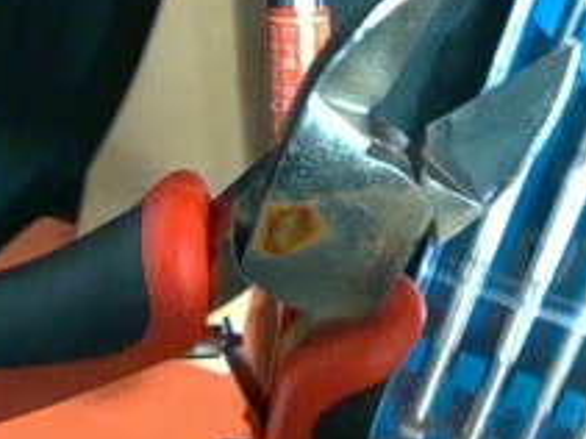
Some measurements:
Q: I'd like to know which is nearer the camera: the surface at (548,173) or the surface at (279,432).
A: It looks like the surface at (279,432) is nearer.
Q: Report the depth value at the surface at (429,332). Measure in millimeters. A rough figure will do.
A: Somewhere near 171 millimetres.
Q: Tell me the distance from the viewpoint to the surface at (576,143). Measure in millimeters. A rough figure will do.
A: The surface at (576,143) sits about 154 millimetres away.
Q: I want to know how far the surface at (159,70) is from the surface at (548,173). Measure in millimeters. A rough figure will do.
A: About 71 millimetres.
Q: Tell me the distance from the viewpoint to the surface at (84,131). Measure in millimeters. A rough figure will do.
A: That's 172 millimetres.
